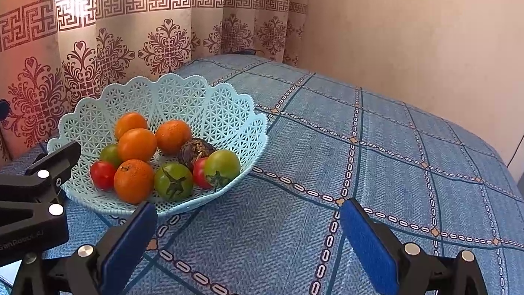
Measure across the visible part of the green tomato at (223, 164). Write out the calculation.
Actual size ≈ 2.8 cm
Endpoints: (205, 179), (236, 155)
Apparent size = √((236 − 205)² + (179 − 155)²) = 39 px
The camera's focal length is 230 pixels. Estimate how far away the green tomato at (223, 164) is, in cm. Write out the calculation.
Depth = focal length × actual size ÷ apparent size = 230 × 2.8 ÷ 39 = 16.5 cm
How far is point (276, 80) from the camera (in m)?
0.440
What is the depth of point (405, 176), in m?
0.250
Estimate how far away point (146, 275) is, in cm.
13.1
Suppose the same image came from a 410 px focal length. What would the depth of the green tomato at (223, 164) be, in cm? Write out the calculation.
Depth = focal length × actual size ÷ apparent size = 410 × 2.8 ÷ 39 = 29.4 cm
